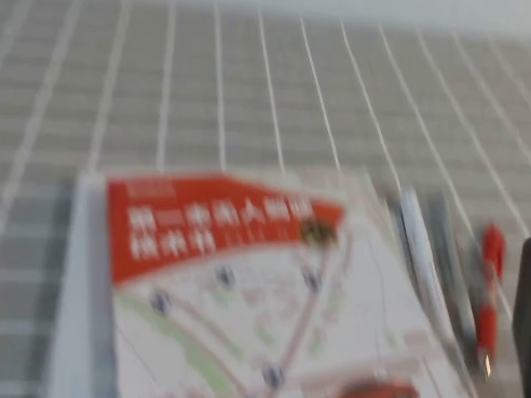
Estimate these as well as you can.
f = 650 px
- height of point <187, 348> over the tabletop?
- 34 millimeters
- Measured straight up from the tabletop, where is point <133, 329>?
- 33 millimeters
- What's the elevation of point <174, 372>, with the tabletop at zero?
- 34 millimeters
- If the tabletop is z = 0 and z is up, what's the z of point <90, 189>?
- 17 millimeters
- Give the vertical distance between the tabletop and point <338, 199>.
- 36 millimeters
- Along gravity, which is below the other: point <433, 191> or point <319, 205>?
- point <433, 191>
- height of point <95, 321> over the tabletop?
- 17 millimeters
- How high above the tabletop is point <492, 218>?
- 0 millimeters
